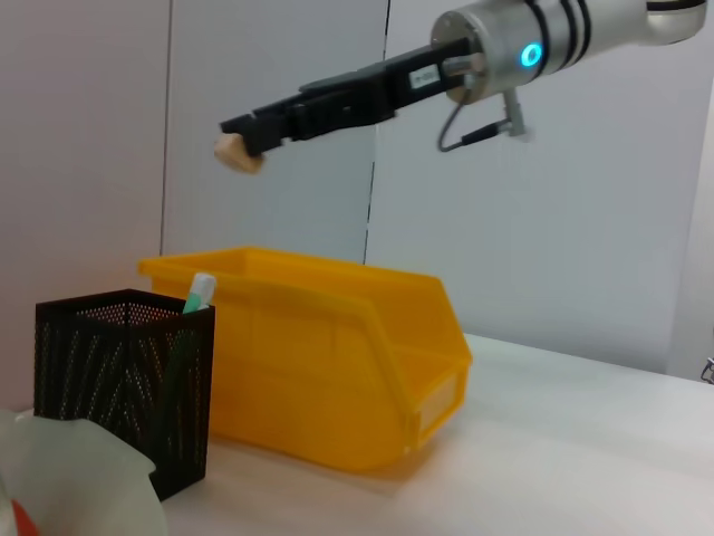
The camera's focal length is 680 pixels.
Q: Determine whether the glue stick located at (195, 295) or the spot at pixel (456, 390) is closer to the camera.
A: The glue stick located at (195, 295).
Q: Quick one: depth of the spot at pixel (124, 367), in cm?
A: 36.0 cm.
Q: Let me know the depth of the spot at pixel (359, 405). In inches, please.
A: 17.1 in.
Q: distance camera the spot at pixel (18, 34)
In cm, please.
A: 45.3 cm.
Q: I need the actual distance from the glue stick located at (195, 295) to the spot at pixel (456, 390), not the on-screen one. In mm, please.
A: 224 mm.
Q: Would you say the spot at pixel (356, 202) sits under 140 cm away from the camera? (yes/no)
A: Yes.
